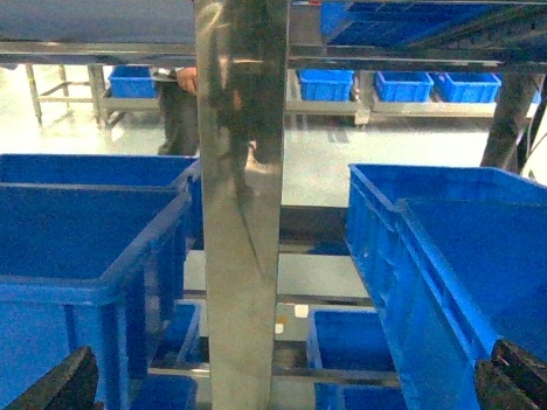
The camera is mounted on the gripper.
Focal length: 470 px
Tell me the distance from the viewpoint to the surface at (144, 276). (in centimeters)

46.4 cm

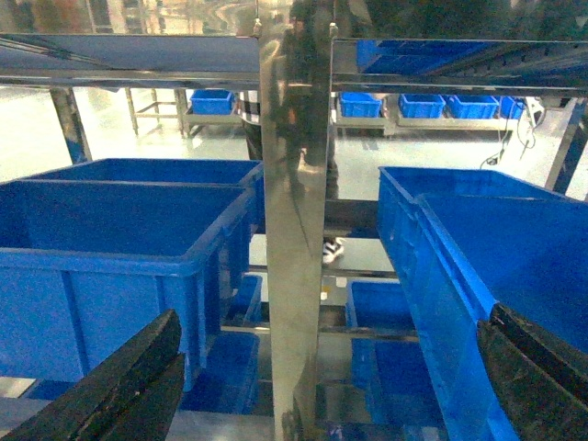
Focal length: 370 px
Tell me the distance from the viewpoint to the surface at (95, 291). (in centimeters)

38.0 cm

